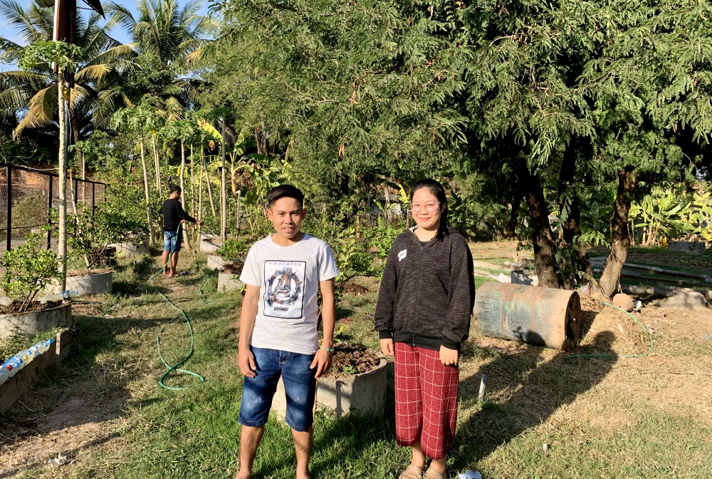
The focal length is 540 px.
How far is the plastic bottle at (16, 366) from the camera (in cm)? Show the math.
Endpoints: (12, 357), (12, 377)
True size ≈ 16.3 cm
Size in pixels = 377 - 357 = 20 px
Distance = focal length × true size / size in pixels = 540 × 16.3 / 20 = 440.1 cm
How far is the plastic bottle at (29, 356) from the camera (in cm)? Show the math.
Endpoints: (16, 362), (39, 352)
True size ≈ 21.6 cm
Size in pixels = √((39 - 16)² + (362 - 352)²) = 25 px
Distance = focal length × true size / size in pixels = 540 × 21.6 / 25 = 466.6 cm
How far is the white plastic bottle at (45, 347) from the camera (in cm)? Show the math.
Endpoints: (35, 346), (54, 339)
True size ≈ 18.8 cm
Size in pixels = √((54 - 35)² + (346 - 339)²) = 20 px
Distance = focal length × true size / size in pixels = 540 × 18.8 / 20 = 507.6 cm
